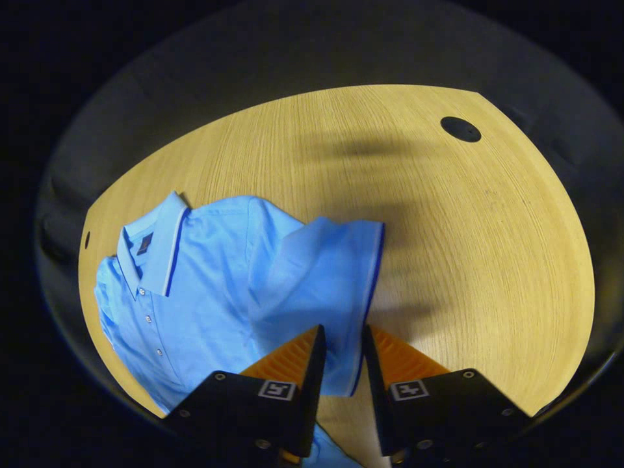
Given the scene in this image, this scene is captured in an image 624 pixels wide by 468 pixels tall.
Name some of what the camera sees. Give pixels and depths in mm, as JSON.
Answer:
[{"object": "light blue polo shirt", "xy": [205, 273], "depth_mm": 167}, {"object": "wooden table", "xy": [484, 227], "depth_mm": 133}]

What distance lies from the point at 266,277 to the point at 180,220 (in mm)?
121

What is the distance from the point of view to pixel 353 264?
0.147 metres

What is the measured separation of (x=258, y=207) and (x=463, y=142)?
231 millimetres

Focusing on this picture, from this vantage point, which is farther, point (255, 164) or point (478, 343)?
point (255, 164)

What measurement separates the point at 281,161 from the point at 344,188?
0.242 ft

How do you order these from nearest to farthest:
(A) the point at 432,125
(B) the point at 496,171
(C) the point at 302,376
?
1. (C) the point at 302,376
2. (B) the point at 496,171
3. (A) the point at 432,125

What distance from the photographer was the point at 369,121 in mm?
198

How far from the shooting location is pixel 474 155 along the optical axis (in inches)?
6.26

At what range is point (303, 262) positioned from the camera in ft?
0.507

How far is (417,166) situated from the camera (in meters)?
0.167

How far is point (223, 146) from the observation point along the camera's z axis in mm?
230

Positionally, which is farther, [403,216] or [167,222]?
[167,222]

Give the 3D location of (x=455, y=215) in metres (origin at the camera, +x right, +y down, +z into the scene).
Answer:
(0.118, -0.019, 0.143)

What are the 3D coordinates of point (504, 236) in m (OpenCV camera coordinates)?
(0.167, 0.001, 0.126)

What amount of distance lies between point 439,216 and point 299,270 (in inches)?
4.80

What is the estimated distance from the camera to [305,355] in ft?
0.320

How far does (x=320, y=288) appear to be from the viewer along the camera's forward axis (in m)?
0.146
